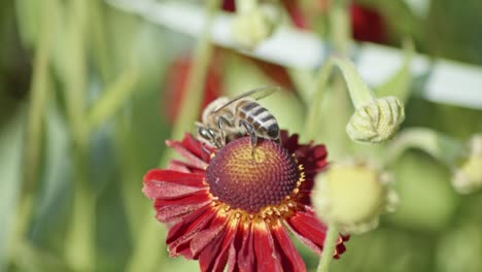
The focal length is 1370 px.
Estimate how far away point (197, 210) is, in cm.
22.8
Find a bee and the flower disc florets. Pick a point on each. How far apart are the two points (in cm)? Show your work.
Bee: at (238, 119), depth ~ 23.9 cm
Flower disc florets: at (252, 174), depth ~ 22.7 cm
Offset in the image plane ~ 1.0 cm
Depth offset = 23.9 - 22.7 = 1.2 cm
Straight-line distance = sqrt(offset in the image plane**2 + depth offset**2) = sqrt(1.0**2 + 1.2**2) = 1.6 cm
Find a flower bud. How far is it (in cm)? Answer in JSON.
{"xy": [352, 196], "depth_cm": 19.3}
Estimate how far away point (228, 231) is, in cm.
22.5
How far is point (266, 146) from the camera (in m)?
0.23
